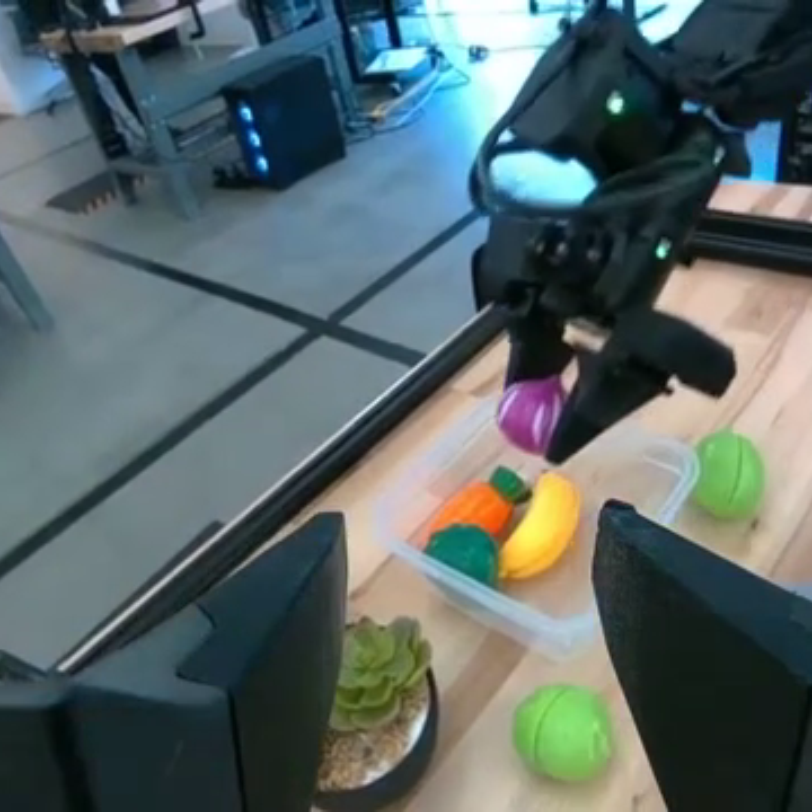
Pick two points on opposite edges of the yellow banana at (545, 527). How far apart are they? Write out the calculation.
True span ≈ 8.1 cm
Edge pixels: (517, 581), (571, 482)
Span in pixels = √((571 - 517)² + (581 - 482)²) = 113 px
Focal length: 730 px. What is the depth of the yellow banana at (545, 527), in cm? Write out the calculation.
Distance = focal length × true span / span in pixels = 730 × 8.1 / 113 = 52.3 cm
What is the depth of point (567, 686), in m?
0.403
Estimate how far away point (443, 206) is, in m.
3.012
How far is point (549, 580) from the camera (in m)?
0.500
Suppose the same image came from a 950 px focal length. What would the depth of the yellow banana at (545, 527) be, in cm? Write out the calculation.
Distance = focal length × true span / span in pixels = 950 × 8.1 / 113 = 68.1 cm
